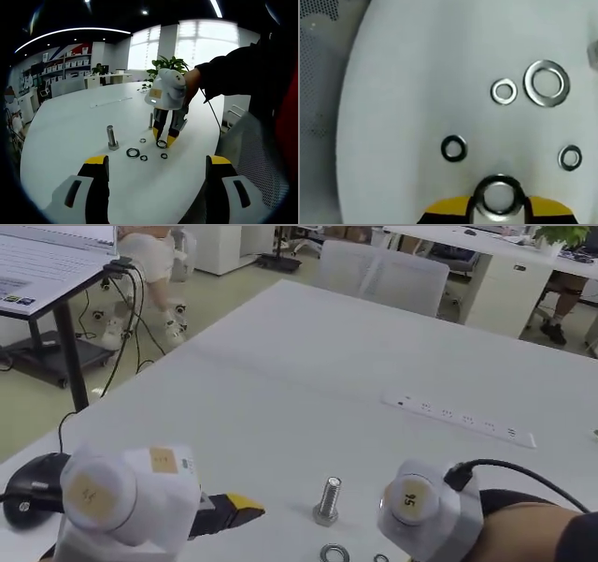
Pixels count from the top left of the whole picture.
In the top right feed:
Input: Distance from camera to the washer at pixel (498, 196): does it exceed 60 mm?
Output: yes
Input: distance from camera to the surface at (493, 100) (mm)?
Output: 130
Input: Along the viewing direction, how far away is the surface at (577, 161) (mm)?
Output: 107
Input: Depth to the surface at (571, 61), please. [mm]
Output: 119
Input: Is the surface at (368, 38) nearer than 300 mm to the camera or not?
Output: yes
